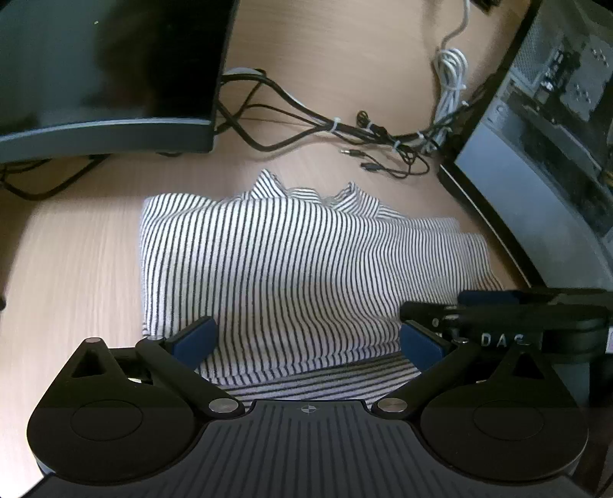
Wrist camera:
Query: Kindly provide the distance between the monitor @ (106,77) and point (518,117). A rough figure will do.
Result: about 17 inches
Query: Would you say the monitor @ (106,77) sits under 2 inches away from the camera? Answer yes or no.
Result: no
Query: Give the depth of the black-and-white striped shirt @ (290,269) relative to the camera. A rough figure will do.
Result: about 7 inches
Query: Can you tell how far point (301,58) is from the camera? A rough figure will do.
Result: about 12 inches
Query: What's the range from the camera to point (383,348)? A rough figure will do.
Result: about 7 inches
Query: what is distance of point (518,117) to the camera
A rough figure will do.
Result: about 11 inches
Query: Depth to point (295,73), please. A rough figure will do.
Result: about 12 inches
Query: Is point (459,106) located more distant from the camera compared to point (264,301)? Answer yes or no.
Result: yes
